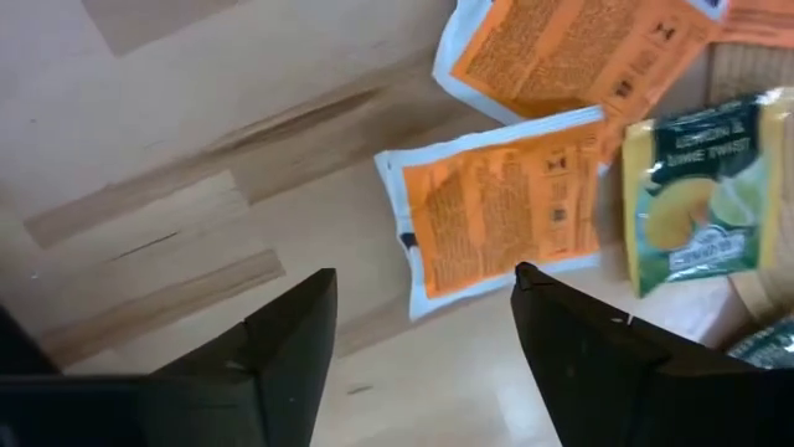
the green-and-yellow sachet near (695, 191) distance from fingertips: 12 cm
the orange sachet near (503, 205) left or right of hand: right
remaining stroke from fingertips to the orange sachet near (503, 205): 4 cm
